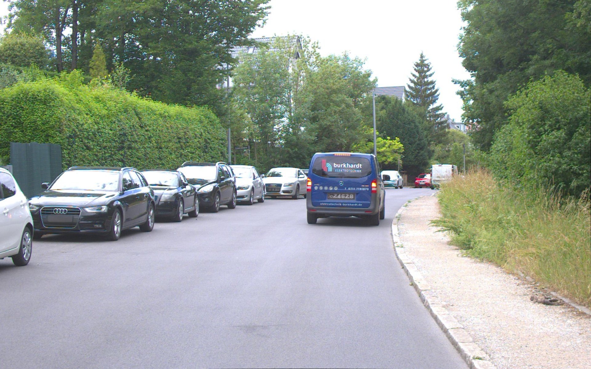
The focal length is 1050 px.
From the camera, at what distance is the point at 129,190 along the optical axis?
2117 centimetres

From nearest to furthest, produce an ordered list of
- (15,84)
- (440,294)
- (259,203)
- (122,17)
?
(440,294) < (15,84) < (259,203) < (122,17)

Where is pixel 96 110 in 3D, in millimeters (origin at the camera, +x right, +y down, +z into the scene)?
(-5856, -2084, 31325)

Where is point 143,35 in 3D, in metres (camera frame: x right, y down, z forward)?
(-7.18, -6.91, 50.56)

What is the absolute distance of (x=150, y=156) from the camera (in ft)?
118

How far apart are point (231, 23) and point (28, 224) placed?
3539 cm

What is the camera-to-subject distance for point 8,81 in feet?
113

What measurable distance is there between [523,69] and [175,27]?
1606 centimetres

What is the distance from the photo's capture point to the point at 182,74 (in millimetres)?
49128

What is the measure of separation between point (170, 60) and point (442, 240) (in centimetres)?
3405

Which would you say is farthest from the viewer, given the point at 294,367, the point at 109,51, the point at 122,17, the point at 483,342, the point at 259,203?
the point at 122,17

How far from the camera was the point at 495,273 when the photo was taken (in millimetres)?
14422

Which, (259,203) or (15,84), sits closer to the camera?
(15,84)

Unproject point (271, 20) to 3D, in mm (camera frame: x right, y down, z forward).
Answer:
(-1026, -7546, 49991)

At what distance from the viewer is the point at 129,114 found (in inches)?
1347

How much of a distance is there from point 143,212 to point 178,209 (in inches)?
199

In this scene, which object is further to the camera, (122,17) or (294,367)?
(122,17)

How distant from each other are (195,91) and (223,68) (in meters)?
1.62

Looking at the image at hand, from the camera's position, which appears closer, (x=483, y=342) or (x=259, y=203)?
(x=483, y=342)

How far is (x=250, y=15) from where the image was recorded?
4955 cm

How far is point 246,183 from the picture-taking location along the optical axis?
122ft

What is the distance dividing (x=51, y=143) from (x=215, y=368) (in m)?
21.6

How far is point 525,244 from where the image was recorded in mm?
14774
